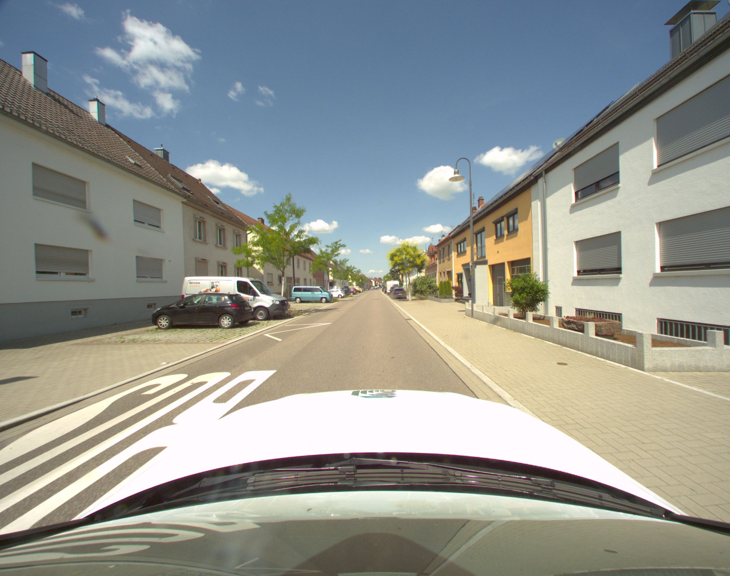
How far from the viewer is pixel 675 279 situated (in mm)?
7184

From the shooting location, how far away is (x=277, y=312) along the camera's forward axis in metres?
14.1

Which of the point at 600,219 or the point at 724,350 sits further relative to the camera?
the point at 600,219

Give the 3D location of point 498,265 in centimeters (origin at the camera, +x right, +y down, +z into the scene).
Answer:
(887, -143, 1891)

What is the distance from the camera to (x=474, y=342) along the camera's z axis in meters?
7.16

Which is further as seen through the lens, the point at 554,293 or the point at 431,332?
the point at 554,293

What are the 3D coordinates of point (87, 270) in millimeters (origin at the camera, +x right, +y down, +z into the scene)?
(-12043, -676, 11624)

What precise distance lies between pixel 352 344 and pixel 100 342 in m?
8.90

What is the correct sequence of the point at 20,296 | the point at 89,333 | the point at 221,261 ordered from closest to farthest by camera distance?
the point at 20,296 < the point at 89,333 < the point at 221,261

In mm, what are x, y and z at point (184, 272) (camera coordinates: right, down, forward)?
(-11779, -899, 17367)

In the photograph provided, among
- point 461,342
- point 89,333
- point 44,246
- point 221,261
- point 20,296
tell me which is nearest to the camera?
point 461,342

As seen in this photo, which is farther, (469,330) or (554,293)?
(554,293)

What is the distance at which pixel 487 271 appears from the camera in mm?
19925

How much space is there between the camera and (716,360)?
4337 mm

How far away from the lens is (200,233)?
769 inches

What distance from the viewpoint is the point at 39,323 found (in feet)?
32.0

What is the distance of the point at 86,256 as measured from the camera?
11601 mm

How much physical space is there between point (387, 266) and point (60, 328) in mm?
22616

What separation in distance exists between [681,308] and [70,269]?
2050cm

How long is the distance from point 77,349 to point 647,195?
57.0ft

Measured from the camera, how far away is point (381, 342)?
7730 mm

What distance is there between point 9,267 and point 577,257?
20249 mm

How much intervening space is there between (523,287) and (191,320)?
43.1 ft
